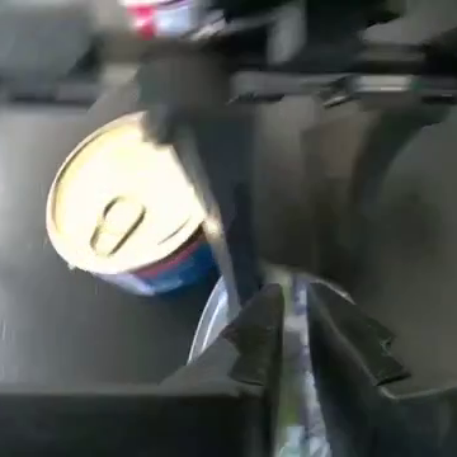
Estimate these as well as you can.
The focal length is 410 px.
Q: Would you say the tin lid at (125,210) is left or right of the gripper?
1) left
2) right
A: 1
